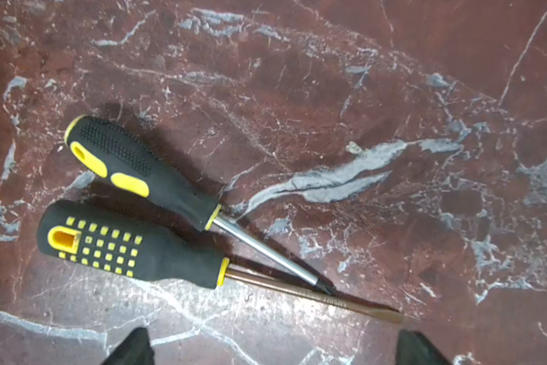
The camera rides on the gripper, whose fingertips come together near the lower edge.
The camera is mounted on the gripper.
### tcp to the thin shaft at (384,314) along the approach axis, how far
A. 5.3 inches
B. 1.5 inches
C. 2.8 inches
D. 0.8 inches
C

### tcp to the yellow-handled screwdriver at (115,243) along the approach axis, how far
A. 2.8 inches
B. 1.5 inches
A

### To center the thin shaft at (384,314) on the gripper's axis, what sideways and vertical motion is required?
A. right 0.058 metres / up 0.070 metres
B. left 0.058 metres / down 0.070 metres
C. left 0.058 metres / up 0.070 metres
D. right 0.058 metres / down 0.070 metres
D

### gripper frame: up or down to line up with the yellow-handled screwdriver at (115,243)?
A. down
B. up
A

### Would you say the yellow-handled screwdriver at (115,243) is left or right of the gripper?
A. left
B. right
A

